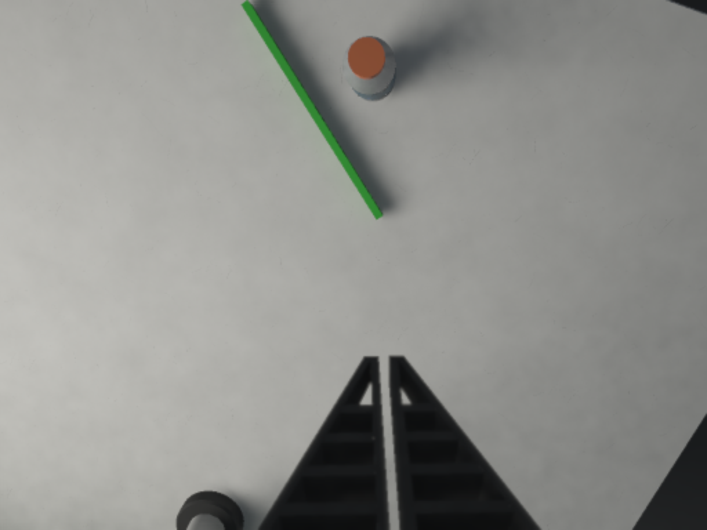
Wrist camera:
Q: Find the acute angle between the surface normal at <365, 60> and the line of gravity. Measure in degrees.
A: 0
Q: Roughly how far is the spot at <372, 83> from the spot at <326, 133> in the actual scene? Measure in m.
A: 0.103
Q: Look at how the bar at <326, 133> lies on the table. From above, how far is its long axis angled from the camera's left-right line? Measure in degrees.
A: 57
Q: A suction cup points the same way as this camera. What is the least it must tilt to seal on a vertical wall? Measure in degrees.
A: 75
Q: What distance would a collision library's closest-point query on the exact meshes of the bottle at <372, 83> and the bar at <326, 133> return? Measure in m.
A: 0.043
